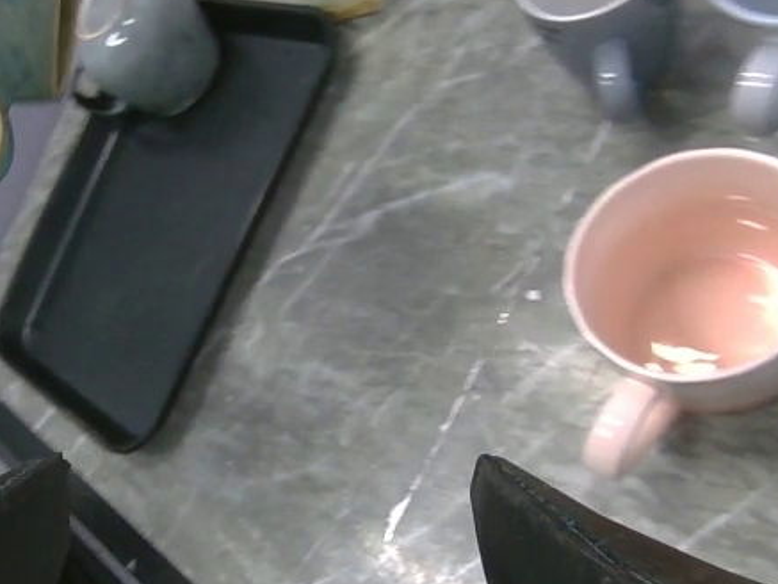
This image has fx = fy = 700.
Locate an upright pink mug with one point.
(702, 278)
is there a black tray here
Yes
